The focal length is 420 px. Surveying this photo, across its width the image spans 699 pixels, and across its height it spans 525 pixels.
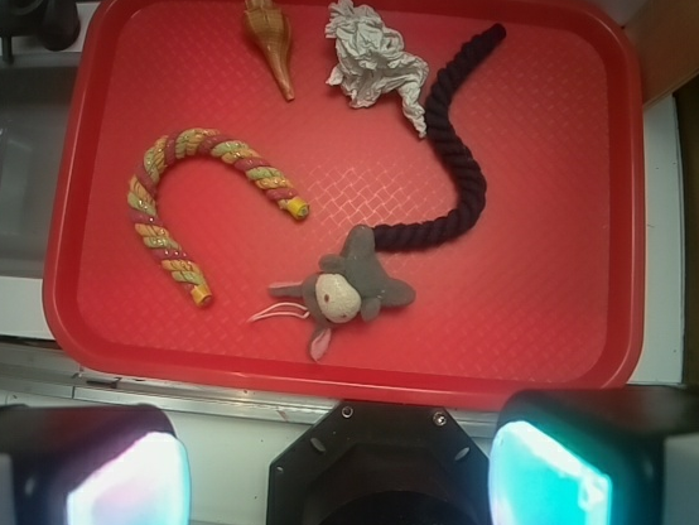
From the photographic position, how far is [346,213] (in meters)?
0.265

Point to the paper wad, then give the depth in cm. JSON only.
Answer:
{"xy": [375, 58], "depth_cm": 25.4}

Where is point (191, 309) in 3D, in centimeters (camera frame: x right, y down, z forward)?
(-9.9, 2.9, 25.4)

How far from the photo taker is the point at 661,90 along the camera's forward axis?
262 mm

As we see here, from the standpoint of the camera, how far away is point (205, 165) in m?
0.265

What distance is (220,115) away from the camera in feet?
0.884

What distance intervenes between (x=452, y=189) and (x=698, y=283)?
174 millimetres

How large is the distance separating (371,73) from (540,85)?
11.6cm

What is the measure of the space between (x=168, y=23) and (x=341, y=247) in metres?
0.199

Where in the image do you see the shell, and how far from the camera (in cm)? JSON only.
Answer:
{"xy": [270, 37], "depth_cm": 26.4}

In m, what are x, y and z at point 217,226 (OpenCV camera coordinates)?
(-0.083, -0.023, 0.261)

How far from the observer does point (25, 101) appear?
27.9 centimetres

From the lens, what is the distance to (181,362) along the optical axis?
0.797 ft

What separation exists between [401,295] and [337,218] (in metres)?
0.064

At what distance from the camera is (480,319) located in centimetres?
26.1

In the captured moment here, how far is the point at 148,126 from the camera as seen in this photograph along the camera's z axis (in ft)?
0.877
